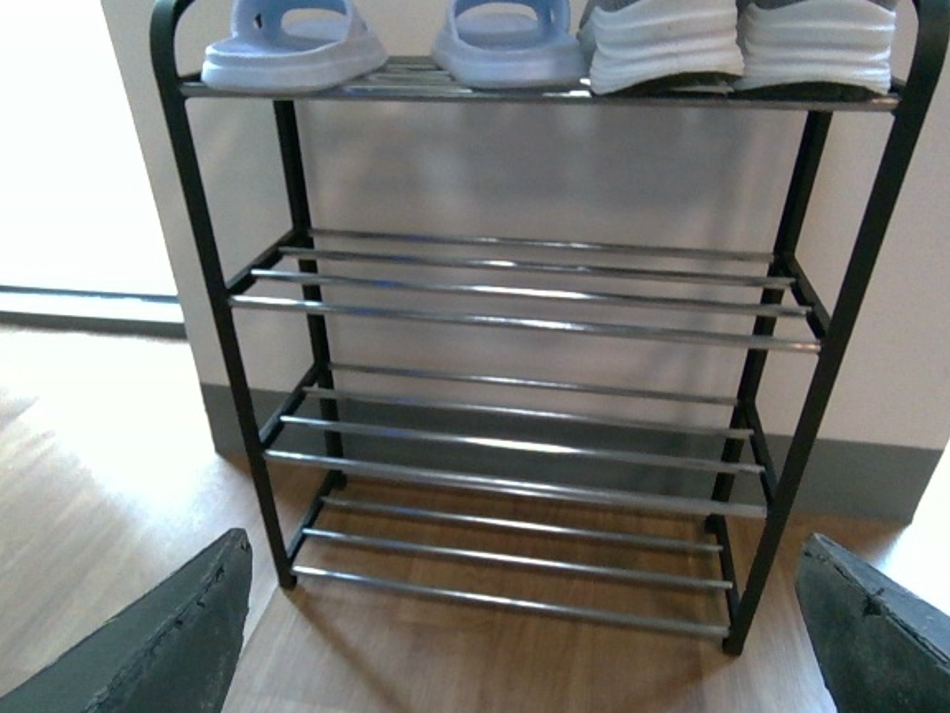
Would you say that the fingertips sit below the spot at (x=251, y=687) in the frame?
No.
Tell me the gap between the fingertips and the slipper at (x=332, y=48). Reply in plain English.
Looks like 44cm.
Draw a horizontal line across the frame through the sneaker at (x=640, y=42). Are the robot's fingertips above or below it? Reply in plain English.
The robot's fingertips appear below the sneaker at (x=640, y=42) in the frame.
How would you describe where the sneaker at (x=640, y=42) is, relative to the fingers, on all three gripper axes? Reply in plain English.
Looks like 9cm right, 6cm up and 35cm forward.
